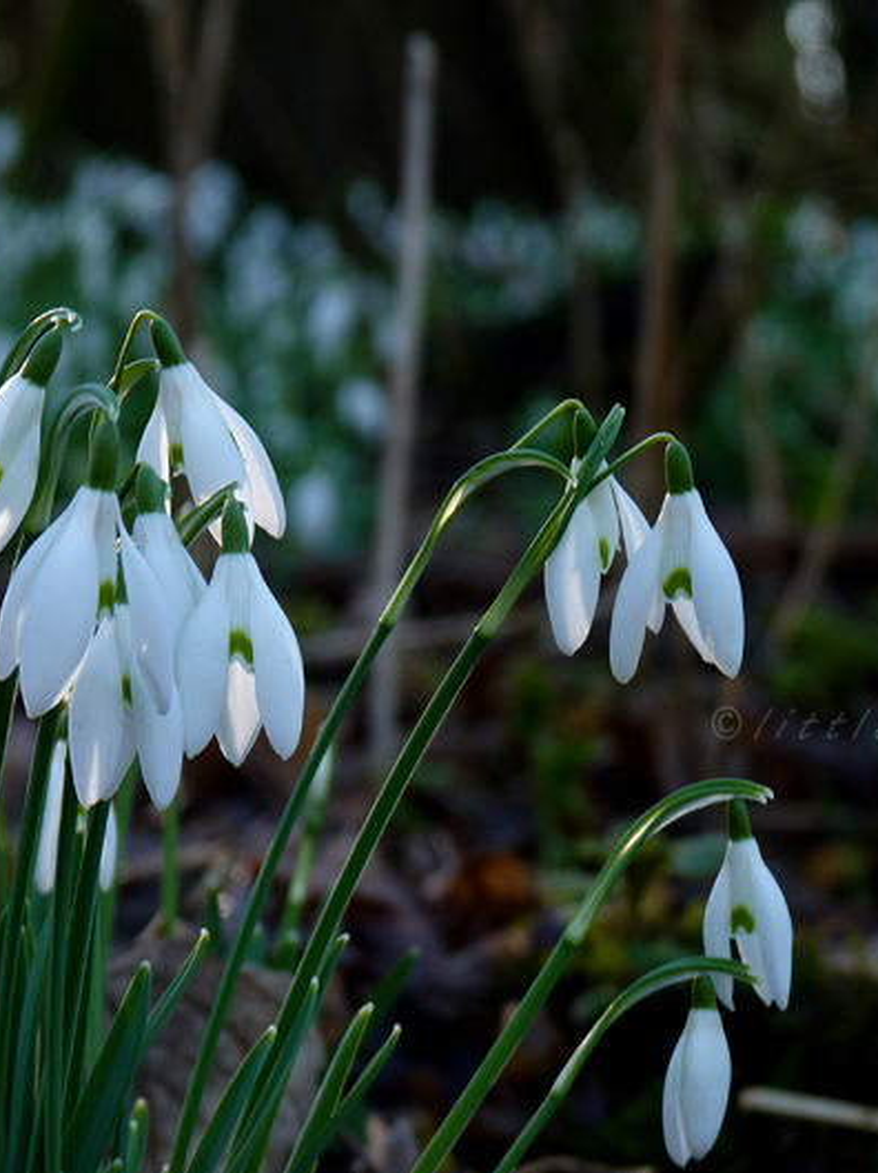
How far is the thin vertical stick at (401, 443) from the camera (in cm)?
98.7
